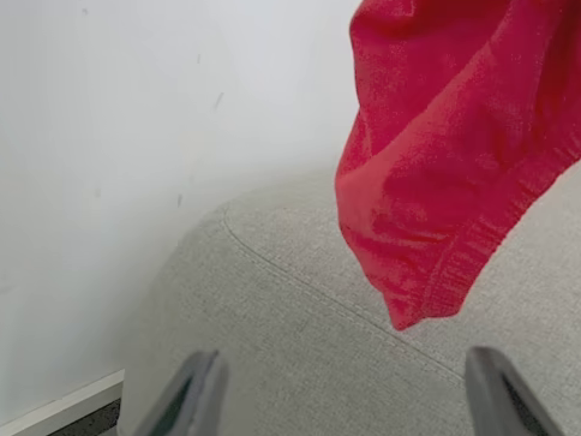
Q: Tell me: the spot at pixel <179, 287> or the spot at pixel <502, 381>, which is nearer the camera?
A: The spot at pixel <502, 381>
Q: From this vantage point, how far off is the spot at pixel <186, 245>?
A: ~42.1 cm
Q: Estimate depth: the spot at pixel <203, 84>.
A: ~54.0 cm
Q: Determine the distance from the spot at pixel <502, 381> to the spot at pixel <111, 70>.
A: ~42.4 cm
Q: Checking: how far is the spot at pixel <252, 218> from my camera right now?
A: ~41.2 cm
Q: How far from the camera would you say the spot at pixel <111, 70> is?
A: ~45.9 cm
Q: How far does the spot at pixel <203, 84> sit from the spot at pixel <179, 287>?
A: ~21.2 cm
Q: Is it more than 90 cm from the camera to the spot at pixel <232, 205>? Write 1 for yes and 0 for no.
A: 0
